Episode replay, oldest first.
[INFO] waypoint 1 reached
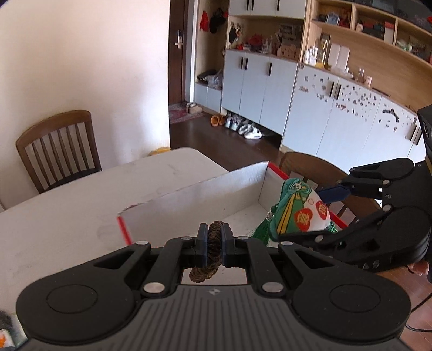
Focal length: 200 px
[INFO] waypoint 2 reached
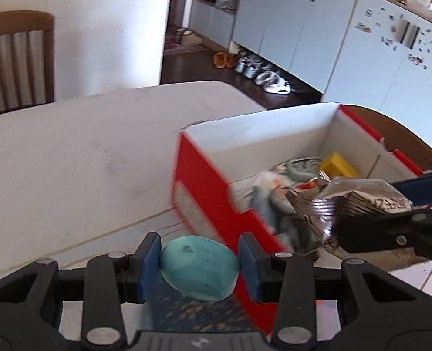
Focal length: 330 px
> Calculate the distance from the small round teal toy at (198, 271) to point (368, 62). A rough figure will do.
Around 7 ft
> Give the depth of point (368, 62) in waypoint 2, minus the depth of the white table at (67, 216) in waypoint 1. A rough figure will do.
5 ft
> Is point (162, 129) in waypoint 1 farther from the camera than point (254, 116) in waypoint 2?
Yes
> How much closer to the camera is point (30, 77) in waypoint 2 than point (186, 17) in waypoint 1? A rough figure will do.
4 ft
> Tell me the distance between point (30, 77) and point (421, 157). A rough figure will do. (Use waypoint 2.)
Around 4 ft
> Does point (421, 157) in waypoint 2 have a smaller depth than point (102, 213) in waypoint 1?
No
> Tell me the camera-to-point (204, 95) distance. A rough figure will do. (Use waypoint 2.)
Around 2 ft
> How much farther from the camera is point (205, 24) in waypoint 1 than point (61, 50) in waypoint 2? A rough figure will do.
4 ft
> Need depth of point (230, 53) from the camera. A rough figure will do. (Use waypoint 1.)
Around 7 ft
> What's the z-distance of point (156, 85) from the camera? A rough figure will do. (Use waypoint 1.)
Around 4 ft
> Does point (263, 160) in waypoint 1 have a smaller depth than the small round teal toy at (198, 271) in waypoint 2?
No
